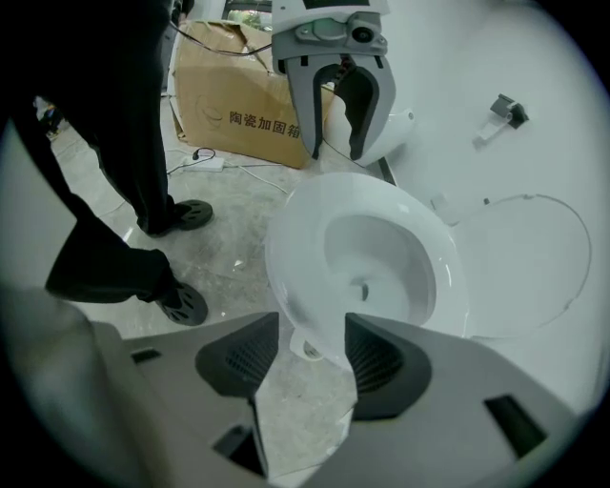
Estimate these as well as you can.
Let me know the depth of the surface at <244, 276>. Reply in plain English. It's about 20.9 inches away.
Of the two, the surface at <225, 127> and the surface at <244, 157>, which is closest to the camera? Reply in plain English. The surface at <225, 127>.
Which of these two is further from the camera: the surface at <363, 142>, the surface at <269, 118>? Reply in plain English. The surface at <269, 118> is farther.
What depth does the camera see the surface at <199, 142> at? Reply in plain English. Approximately 24.9 inches.
